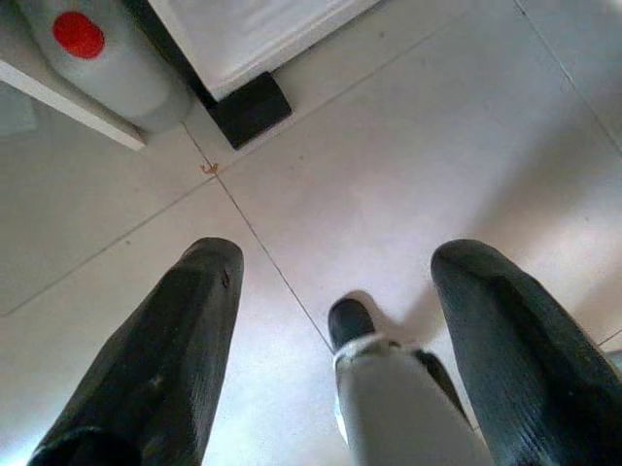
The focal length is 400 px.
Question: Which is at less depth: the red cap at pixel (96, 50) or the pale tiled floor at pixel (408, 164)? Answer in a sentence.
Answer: Looking at the red cap at pixel (96, 50) and the pale tiled floor at pixel (408, 164), what sits nearer the lens is the red cap.

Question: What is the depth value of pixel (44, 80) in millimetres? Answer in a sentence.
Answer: Pixel (44, 80) appears at a camera distance of 438 millimeters.

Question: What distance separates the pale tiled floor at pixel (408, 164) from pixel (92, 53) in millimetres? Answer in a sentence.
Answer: The pale tiled floor at pixel (408, 164) and pixel (92, 53) sit about 461 millimeters from each other.

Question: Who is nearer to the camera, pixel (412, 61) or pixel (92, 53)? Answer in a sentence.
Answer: Of pixel (412, 61) and pixel (92, 53), the lower depth value goes to pixel (92, 53).

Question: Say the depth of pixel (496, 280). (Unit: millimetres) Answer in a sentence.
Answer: Seen from the camera, pixel (496, 280) lies at a depth of 78 millimeters.

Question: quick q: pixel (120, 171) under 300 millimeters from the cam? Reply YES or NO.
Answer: NO

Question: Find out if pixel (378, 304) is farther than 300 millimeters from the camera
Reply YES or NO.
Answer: YES

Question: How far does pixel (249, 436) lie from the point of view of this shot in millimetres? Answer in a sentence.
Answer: The depth of pixel (249, 436) is 631 millimeters.

